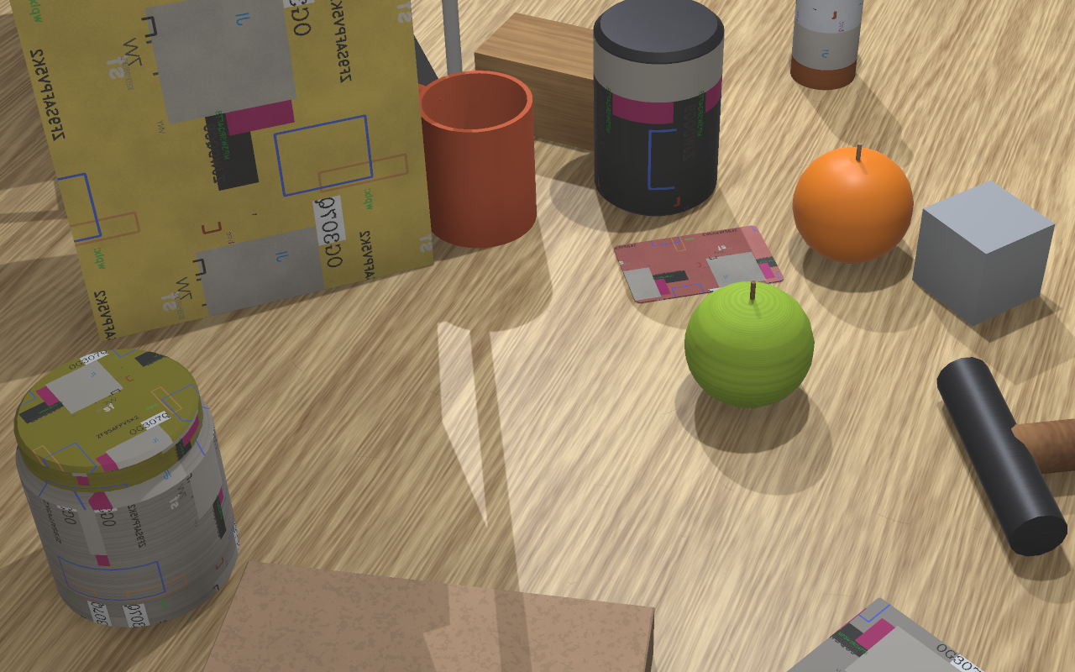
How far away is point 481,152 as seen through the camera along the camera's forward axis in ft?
2.91

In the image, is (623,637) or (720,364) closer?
(623,637)

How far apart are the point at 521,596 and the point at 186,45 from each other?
31.8 cm

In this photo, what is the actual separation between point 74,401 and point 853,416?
379 mm

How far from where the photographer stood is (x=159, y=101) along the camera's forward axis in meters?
0.80

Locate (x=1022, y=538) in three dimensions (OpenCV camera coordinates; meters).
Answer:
(0.220, 0.092, 0.725)

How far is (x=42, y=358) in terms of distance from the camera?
2.834 ft

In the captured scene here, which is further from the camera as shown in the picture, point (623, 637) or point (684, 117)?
point (684, 117)

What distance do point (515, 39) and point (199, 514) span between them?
433 millimetres

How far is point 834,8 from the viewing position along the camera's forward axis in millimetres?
1011

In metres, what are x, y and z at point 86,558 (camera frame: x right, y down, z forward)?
(-0.192, 0.095, 0.683)

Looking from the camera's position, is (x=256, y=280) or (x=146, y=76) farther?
(x=256, y=280)

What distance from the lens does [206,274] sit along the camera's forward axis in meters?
0.87

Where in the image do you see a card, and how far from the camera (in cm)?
[696,263], 90.9 cm

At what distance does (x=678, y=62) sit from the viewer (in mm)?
877

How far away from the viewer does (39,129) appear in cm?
104.1

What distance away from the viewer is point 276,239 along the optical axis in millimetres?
870

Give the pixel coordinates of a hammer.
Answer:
(1009, 456)

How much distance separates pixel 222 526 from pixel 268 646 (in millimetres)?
72
